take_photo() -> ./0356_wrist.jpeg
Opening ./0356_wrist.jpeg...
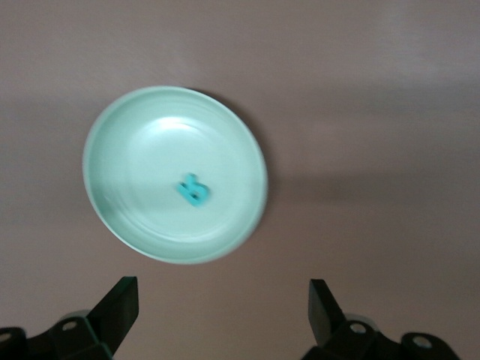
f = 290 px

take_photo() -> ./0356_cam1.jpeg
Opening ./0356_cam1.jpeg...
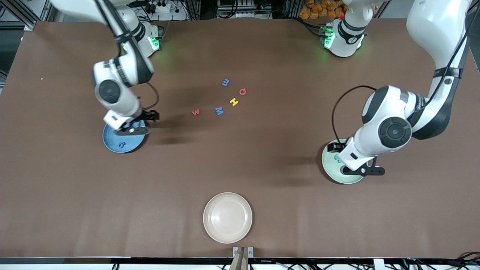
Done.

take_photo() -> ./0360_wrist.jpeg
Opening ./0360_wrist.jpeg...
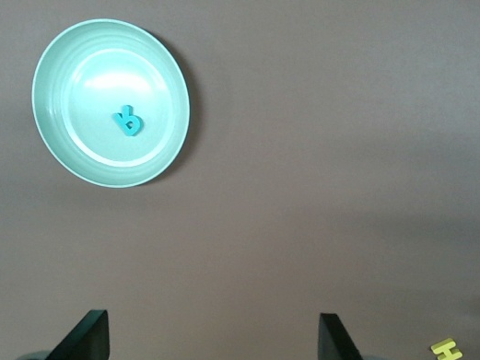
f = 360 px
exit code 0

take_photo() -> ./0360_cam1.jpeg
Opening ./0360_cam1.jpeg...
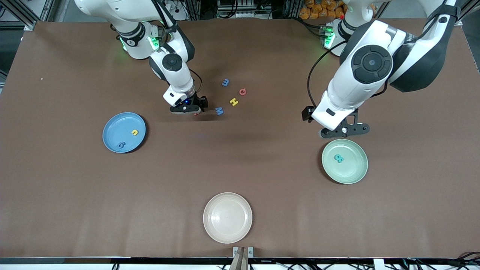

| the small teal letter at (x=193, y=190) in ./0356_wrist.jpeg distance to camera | 0.327 meters |
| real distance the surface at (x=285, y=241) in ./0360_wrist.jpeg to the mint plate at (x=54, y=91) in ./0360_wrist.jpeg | 0.353 meters |
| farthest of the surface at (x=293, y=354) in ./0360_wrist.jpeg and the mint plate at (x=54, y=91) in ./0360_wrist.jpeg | the surface at (x=293, y=354) in ./0360_wrist.jpeg |
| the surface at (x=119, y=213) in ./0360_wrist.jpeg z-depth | 0.490 meters |
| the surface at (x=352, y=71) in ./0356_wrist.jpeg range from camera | 0.293 meters |
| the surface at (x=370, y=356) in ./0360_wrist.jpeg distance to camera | 0.510 meters |
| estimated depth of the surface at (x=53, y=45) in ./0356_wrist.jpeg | 0.303 meters |
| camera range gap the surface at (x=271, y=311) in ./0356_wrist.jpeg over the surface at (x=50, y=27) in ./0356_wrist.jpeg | 0.091 meters |
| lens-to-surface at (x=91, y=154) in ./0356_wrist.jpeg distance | 0.313 meters |
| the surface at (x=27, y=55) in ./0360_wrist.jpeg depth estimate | 0.453 meters |
